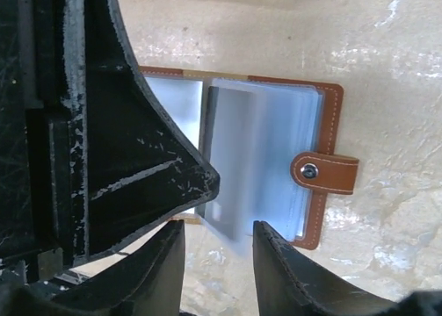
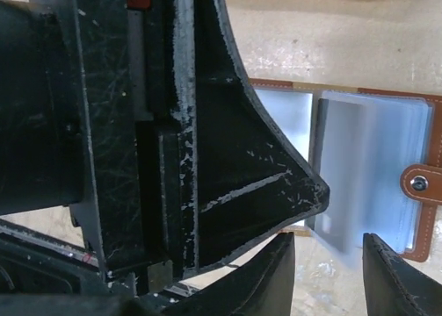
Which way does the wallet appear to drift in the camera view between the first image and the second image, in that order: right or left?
Right.
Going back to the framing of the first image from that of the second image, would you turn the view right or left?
Right.
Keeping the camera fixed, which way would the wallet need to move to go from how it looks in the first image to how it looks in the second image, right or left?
Right.
